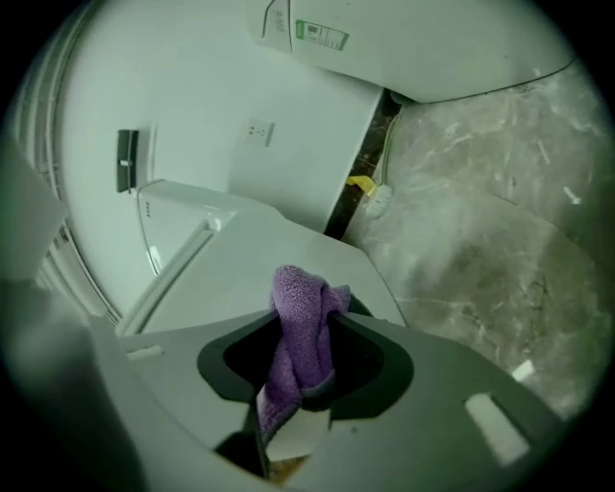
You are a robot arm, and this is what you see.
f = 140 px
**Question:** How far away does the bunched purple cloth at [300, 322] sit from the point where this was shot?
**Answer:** 7.9 cm.

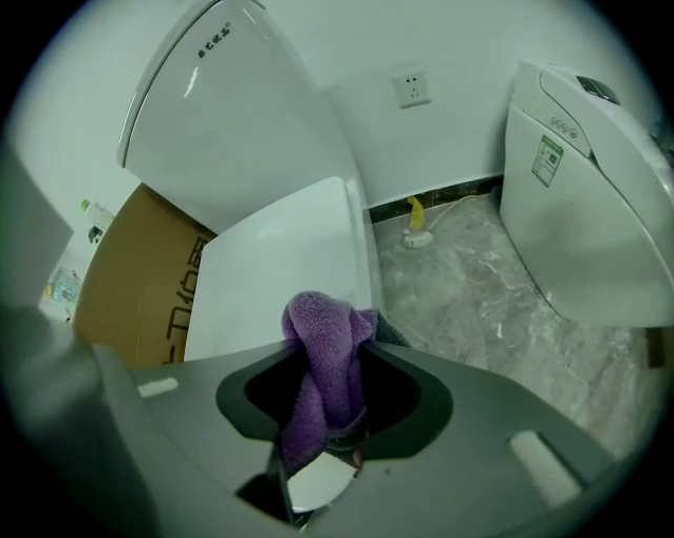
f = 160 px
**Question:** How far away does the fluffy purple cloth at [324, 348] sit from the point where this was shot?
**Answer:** 8.4 cm.

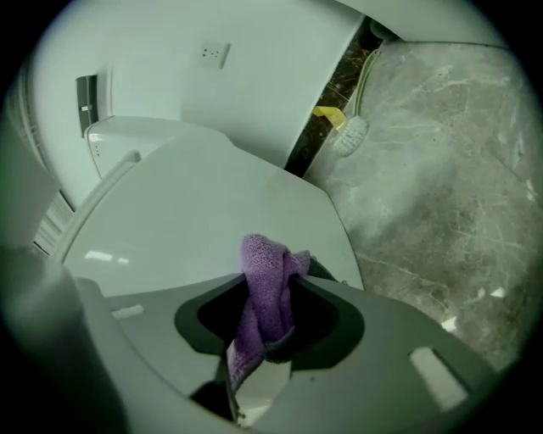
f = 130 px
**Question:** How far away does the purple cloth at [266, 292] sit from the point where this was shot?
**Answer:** 8.1 cm.

